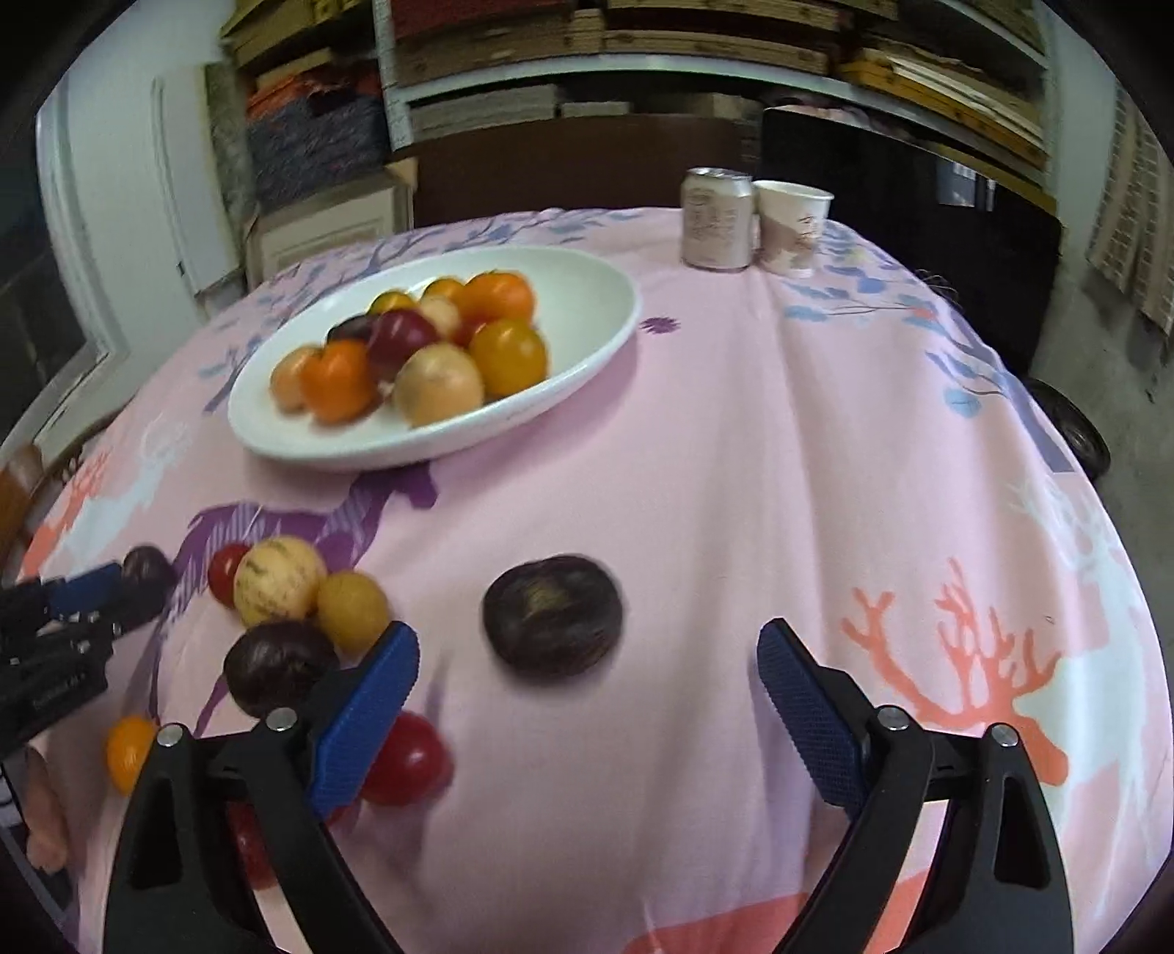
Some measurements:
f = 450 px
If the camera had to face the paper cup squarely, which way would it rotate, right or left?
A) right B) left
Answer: A
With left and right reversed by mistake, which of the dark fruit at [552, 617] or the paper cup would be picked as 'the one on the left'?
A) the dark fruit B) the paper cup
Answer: B
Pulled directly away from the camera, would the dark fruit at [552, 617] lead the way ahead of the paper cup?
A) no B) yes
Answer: A
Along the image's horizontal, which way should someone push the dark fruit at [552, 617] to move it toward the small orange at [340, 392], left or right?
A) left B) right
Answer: A
